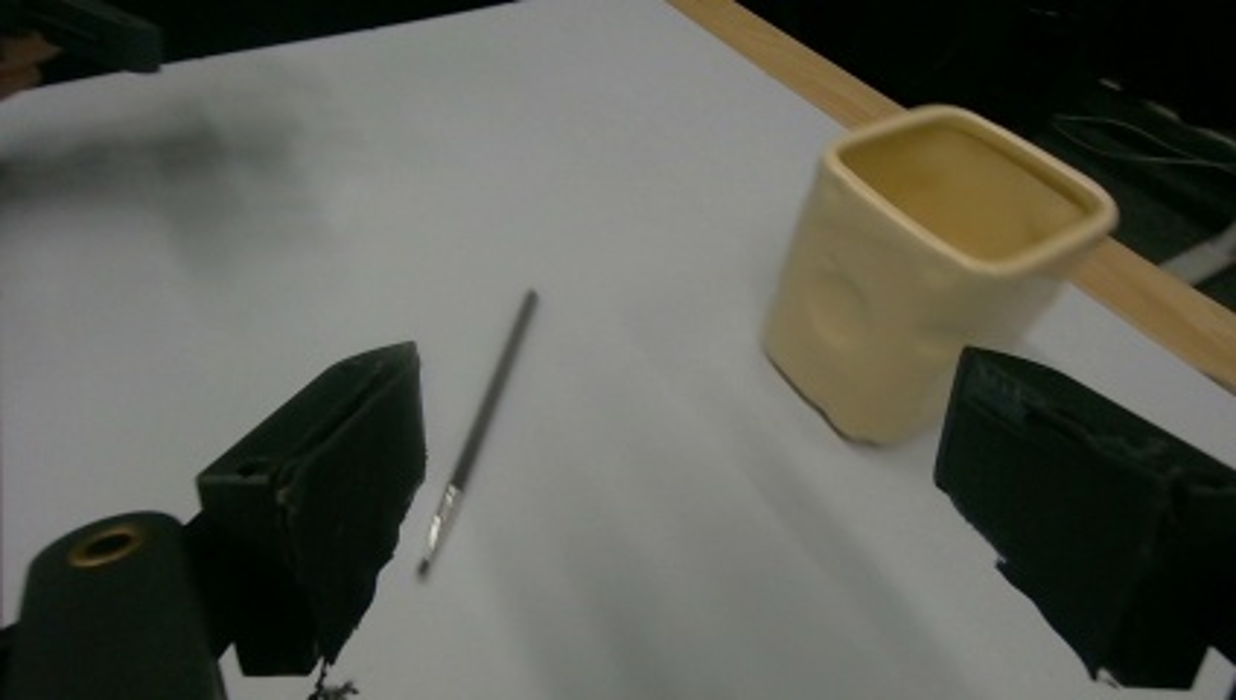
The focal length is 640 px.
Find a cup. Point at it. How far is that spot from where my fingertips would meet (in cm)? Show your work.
Where the fingertips would meet: pixel (667, 386), depth ≈ 11.2 cm
Cup: pixel (951, 223), depth ≈ 27.7 cm
Forward = object depth − fingertip depth = 27.7 − 11.2 = 16.5 cm
Right of the fingertips ≈ 13.8 cm
Down from the fingertips ≈ -6.2 cm
Distance = √(forward² + right² + down²) = √(16.5² + 13.8² + (-6.2)²) = 22.4 cm
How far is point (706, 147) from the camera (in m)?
0.425
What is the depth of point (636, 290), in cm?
33.5
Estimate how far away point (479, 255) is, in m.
0.346
